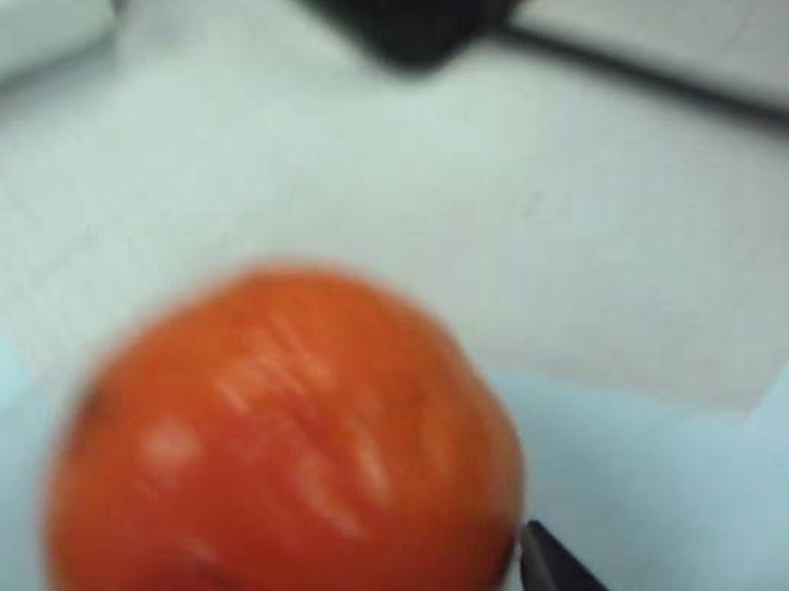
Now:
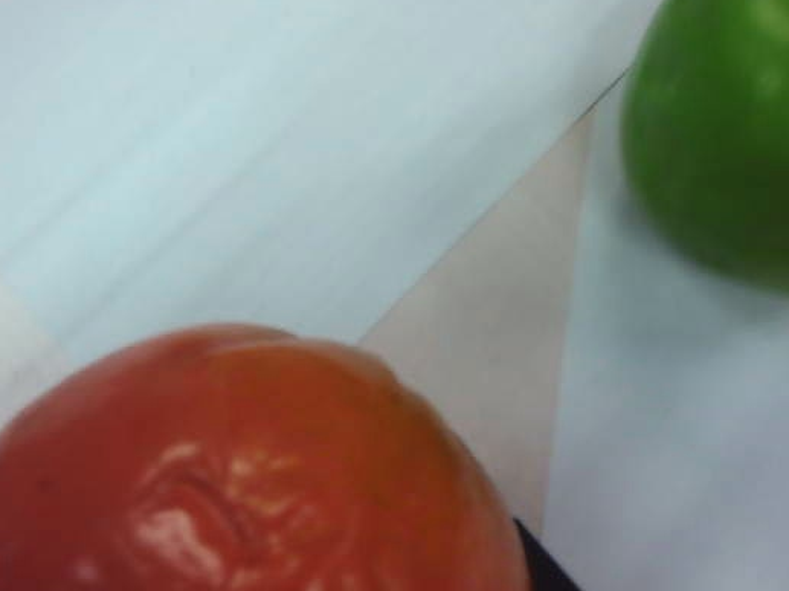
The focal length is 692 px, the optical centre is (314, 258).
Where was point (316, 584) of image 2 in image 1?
moved
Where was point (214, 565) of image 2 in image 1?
moved
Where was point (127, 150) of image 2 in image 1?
out of view
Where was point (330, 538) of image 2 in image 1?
moved
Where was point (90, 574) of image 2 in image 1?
moved
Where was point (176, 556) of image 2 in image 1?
moved
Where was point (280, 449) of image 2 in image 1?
moved
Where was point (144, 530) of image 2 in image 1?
moved
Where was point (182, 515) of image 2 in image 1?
moved
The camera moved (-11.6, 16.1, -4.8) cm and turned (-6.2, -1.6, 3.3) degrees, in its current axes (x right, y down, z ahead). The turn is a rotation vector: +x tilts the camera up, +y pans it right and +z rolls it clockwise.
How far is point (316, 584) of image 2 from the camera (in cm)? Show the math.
In image 1: it moved, so can't triangulate
Estimated depth ~ 6.6 cm
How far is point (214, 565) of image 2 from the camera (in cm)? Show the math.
In image 1: it moved, so can't triangulate
Estimated depth ~ 6.6 cm
